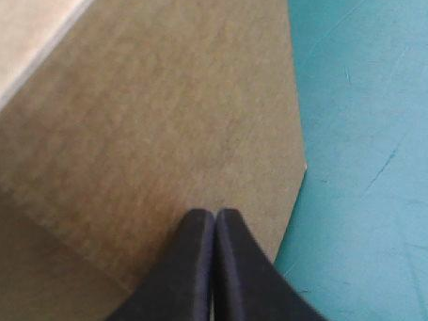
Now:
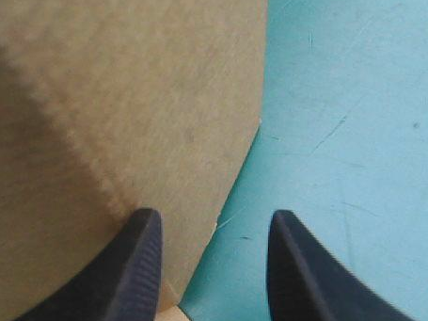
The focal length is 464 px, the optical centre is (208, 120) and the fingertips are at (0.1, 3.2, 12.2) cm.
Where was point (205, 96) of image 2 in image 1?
[233, 165]
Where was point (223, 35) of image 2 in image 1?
[244, 105]
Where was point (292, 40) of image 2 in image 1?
[327, 78]
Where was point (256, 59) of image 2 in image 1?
[288, 113]
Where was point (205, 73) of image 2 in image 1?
[229, 145]
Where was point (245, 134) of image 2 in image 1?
[289, 184]
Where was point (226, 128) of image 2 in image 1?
[264, 186]
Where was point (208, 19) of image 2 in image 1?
[224, 98]
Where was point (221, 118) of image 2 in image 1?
[256, 179]
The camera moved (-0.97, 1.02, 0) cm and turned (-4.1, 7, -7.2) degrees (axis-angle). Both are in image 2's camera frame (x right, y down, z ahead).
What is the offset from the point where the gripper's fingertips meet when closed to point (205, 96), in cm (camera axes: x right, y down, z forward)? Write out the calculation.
In image 1: (233, 165)
Lens distortion: small
Corrected for the turn = (233, 165) rotated by (4.1, -7, 7.2) degrees = (173, 131)
Parallax in y = 131 - 96 = 35 px
Pixels from centre = 131 - 120 = 11 px
Depth = (focal length * move down - pixels from centre * move ahead) / parallax = (464 * 1.02 - 11 * 0) / 35 = (473.28 - 0) / 35 = 473.28 / 35 = 13.5 cm
Right of the camera = (x - centre x) * depth / focal length = (205 - 208) * 13.5 / 464 = -0.1 cm
Down from the camera = (y - centre y) * depth / focal length = (96 - 120) * 13.5 / 464 = -0.7 cm
From the fingertips = (right, down, depth) - fingertips = (-0.1, -0.7, 13.5) - (0.1, 3.2, 12.2) = (-0.2, -3.9, 1.3) cm
Is that point where the fingertips would close? no
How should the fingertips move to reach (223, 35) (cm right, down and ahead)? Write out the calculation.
In image 1: (244, 105)
Lens distortion: small
Corrected for the turn = (244, 105) rotated by (4.1, -7, 7.2) degrees = (191, 73)
Parallax in y = 73 - 35 = 38 px
Pixels from centre = 73 - 120 = -47 px
Depth = (focal length * move down - pixels from centre * move ahead) / parallax = (464 * 1.02 - (-47) * 0) / 38 = (473.28 - 0) / 38 = 473.28 / 38 = 12.5 cm
Right of the camera = (x - centre x) * depth / focal length = (223 - 208) * 12.5 / 464 = 0.4 cm
Down from the camera = (y - centre y) * depth / focal length = (35 - 120) * 12.5 / 464 = -2.3 cm
From the fingertips = (right, down, depth) - fingertips = (0.4, -2.3, 12.5) - (0.1, 3.2, 12.2) = (0.3, -5.5, 0.3) cm
Is that point where the fingertips would close? no
